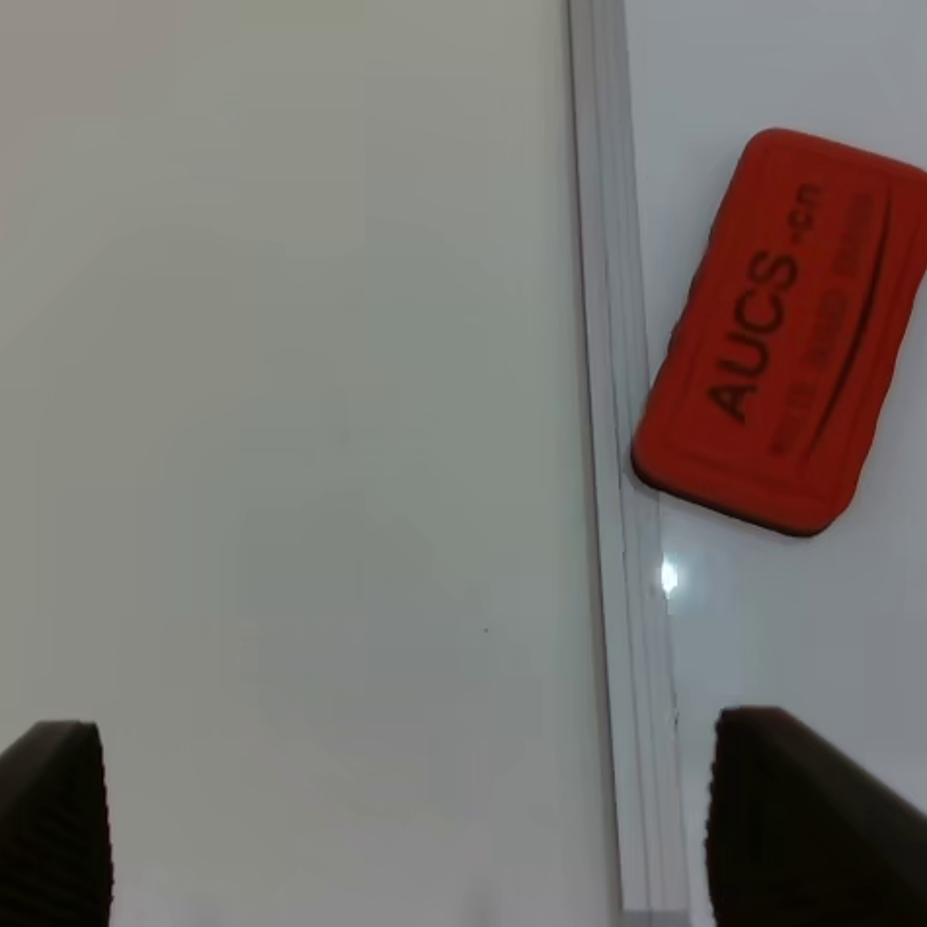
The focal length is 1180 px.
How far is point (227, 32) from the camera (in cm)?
40.2
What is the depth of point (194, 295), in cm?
37.6
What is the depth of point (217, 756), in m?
0.336
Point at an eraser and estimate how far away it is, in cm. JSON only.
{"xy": [758, 428], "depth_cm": 32.3}
